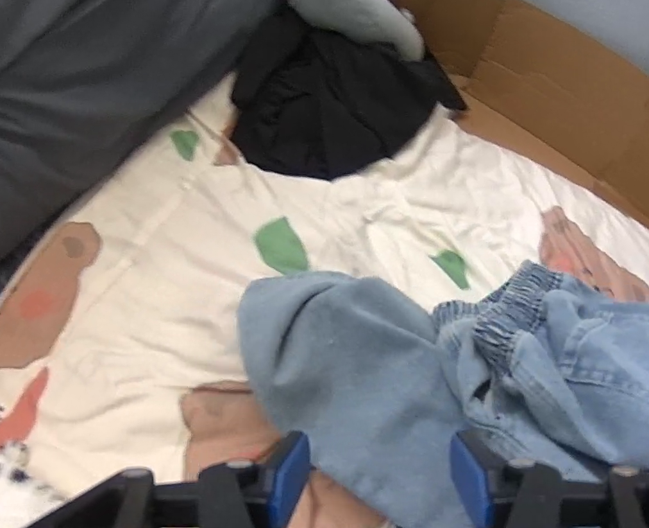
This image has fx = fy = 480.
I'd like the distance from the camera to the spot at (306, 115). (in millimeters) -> 559 millimeters
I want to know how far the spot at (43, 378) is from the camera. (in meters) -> 0.362 meters
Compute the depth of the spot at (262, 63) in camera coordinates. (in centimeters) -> 55.2 centimeters
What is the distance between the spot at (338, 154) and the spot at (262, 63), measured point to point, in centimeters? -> 15.3 centimeters
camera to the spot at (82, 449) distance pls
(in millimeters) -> 333 millimeters
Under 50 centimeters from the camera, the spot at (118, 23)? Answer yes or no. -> yes
